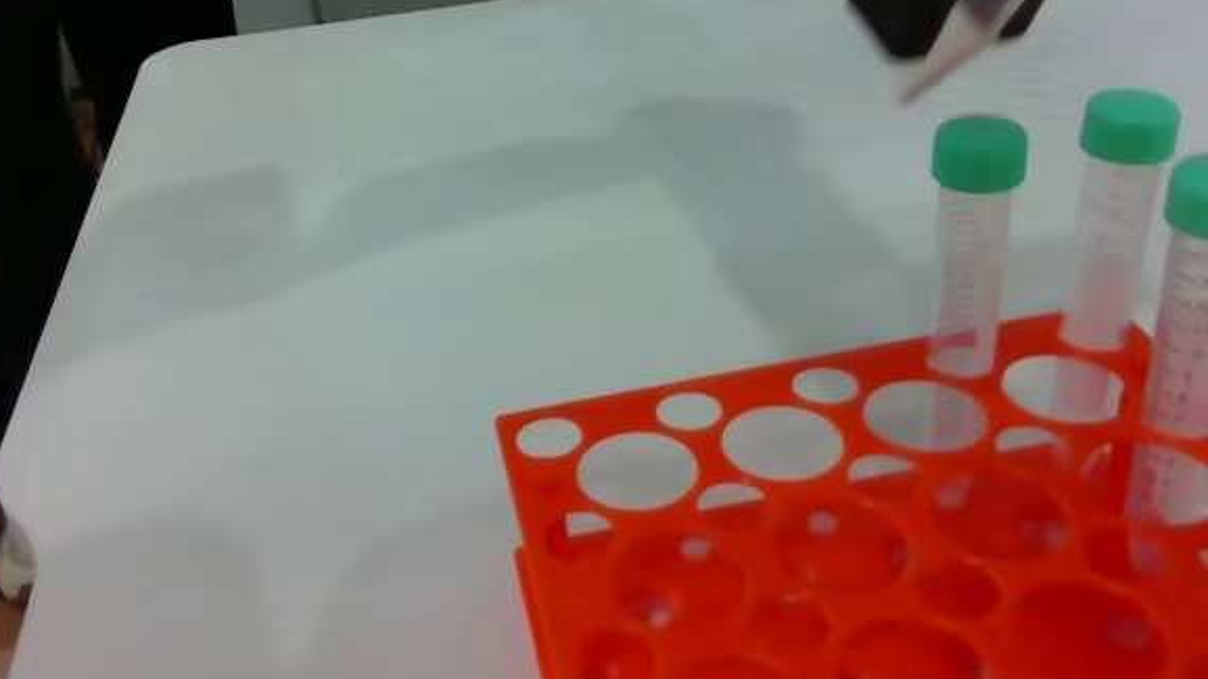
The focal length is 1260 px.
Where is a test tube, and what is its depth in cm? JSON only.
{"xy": [979, 151], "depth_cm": 28.8}
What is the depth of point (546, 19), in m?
0.745
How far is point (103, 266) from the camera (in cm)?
53.3
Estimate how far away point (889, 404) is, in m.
0.326
